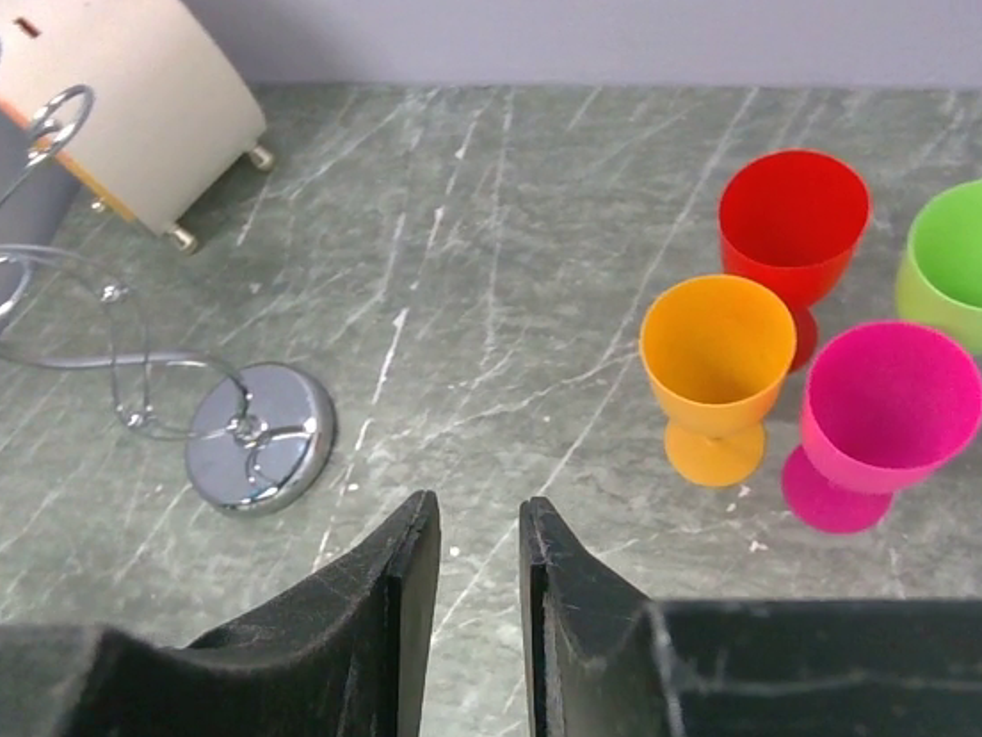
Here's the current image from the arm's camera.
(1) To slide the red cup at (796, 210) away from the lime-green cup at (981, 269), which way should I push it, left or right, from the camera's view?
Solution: left
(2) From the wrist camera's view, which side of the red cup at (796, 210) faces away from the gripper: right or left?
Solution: right
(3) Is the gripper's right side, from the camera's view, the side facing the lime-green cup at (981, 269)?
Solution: yes
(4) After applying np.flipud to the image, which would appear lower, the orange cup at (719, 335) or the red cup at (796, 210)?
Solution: the red cup
